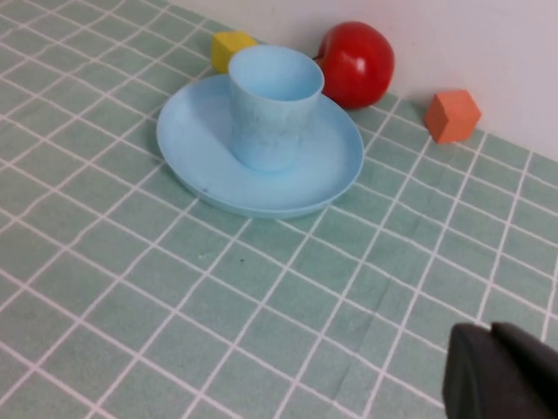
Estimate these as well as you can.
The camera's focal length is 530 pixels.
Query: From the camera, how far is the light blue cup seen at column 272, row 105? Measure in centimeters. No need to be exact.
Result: 40 centimeters
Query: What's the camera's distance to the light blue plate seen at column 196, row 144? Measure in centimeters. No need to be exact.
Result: 48 centimeters
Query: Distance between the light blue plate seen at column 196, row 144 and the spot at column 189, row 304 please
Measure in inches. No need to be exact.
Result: 7 inches
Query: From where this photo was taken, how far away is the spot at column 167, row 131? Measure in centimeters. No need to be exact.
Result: 48 centimeters
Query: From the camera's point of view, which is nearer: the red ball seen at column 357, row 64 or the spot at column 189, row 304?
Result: the spot at column 189, row 304
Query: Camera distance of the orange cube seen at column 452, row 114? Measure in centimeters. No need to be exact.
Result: 52 centimeters
